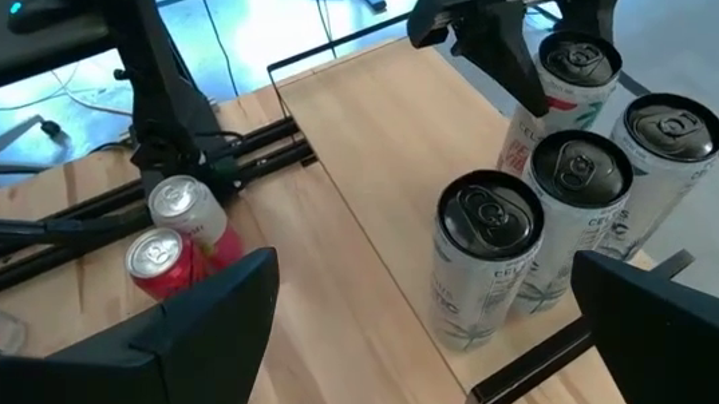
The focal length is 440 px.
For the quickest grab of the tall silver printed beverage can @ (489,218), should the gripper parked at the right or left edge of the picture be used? right
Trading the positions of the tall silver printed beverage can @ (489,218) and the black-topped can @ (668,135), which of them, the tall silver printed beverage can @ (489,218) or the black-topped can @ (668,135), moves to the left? the black-topped can
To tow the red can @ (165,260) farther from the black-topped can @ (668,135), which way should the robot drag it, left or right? left
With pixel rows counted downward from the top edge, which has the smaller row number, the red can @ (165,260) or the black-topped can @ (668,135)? the black-topped can
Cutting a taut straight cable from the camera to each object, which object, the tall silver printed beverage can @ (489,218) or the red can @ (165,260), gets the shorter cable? the tall silver printed beverage can
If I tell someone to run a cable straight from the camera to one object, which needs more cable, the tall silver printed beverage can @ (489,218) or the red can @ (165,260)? the red can
